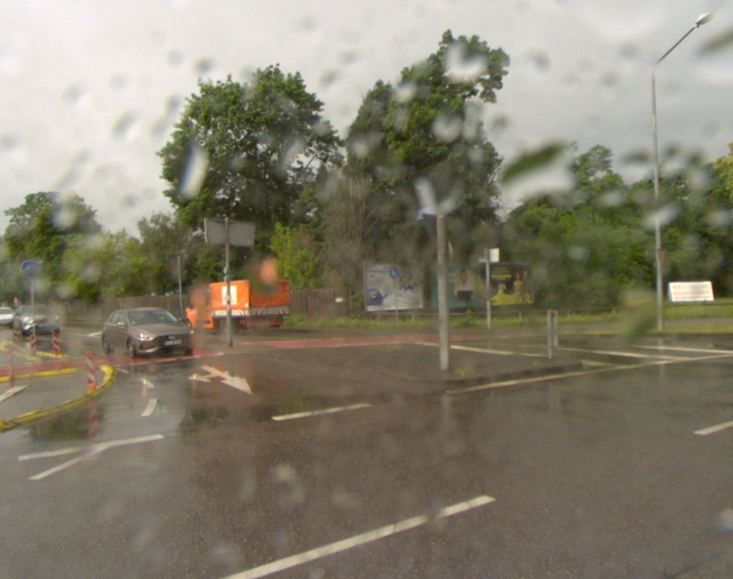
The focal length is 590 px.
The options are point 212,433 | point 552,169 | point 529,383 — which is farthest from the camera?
point 552,169

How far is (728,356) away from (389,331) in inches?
579

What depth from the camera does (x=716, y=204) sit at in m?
64.9

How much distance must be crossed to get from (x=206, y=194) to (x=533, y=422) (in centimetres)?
4238

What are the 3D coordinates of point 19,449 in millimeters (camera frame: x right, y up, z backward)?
(-4343, -2021, -7654)

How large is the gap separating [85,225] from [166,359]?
5142 cm

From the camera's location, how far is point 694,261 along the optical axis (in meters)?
57.5

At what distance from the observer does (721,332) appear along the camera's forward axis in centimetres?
2180

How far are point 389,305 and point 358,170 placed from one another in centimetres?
993

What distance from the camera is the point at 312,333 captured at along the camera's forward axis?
29.4 m

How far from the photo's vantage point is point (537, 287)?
38136 mm

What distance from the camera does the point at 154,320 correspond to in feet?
62.6

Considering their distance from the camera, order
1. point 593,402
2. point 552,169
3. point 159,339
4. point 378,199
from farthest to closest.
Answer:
point 552,169 → point 378,199 → point 159,339 → point 593,402

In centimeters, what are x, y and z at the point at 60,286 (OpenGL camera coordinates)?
(-3331, 28, -6675)

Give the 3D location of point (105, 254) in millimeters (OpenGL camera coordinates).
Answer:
(-25204, 3373, -59292)

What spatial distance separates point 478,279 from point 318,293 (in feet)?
31.8

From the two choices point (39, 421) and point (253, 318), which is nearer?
point (39, 421)

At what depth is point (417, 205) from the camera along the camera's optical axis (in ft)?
106

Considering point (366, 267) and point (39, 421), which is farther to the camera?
point (366, 267)

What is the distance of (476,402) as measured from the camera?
392 inches

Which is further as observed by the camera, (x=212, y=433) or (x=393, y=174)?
(x=393, y=174)

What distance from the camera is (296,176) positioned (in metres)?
47.7

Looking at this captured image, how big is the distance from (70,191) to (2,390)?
69145 mm
